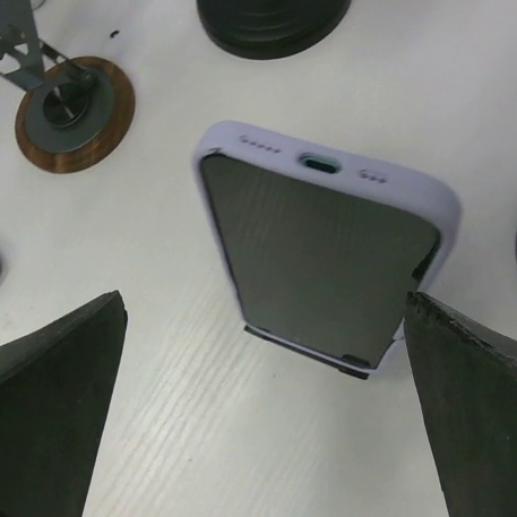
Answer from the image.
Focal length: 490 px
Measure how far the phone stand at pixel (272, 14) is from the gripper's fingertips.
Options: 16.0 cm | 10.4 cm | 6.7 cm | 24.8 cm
24.8 cm
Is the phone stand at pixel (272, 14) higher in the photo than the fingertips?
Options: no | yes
yes
